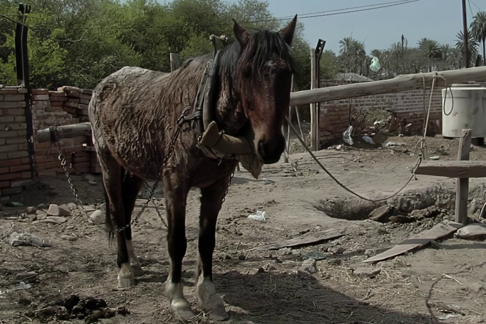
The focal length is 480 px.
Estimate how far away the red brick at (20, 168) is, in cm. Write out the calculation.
Endpoints: (9, 169), (29, 168)
Real size ≈ 30.9 cm
Size in pixels = √((29 - 9)² + (169 - 168)²) = 20 px
Depth = focal length · real size / size in pixels = 480 · 30.9 / 20 = 741.6 cm
